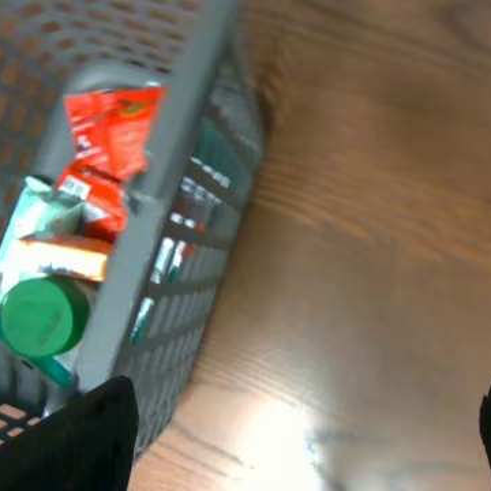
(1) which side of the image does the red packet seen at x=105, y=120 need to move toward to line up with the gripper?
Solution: right
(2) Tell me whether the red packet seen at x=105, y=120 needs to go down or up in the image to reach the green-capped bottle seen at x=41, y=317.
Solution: down
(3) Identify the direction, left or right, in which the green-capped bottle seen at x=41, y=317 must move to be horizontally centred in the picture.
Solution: right
